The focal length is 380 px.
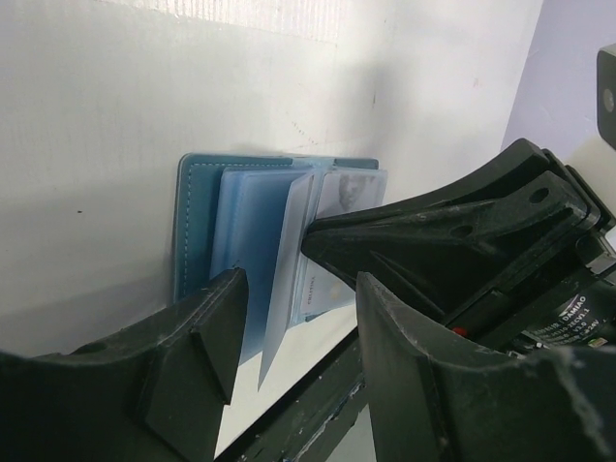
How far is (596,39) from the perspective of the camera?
57.1cm

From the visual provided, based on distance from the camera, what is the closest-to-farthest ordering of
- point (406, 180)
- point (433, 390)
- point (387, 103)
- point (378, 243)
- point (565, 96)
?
1. point (433, 390)
2. point (378, 243)
3. point (387, 103)
4. point (406, 180)
5. point (565, 96)

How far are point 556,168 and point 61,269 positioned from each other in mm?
197

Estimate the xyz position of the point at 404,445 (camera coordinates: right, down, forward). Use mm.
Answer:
(19, 43, 75)

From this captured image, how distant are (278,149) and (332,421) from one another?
0.283 metres

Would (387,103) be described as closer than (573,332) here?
No

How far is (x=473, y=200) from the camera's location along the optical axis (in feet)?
0.594

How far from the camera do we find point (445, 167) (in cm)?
40.3

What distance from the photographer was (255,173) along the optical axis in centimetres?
15.1

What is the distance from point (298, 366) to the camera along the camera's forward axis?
0.262 m

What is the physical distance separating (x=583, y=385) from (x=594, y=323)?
0.181m

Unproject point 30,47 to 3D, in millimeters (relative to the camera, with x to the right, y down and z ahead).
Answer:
(-65, -43, 89)

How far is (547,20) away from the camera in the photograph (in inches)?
23.48

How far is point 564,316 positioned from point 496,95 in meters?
0.414

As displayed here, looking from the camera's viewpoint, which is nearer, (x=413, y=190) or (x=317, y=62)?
(x=317, y=62)

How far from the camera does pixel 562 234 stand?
0.147 metres

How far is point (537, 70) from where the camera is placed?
62.3 cm

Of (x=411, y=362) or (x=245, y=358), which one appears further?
(x=245, y=358)

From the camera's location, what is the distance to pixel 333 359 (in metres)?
0.316

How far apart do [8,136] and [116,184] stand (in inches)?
1.18

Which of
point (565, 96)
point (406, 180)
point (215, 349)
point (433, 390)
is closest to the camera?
point (433, 390)

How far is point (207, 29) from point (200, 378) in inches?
4.25

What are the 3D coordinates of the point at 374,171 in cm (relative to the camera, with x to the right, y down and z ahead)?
(4.3, -3.8, 24.5)
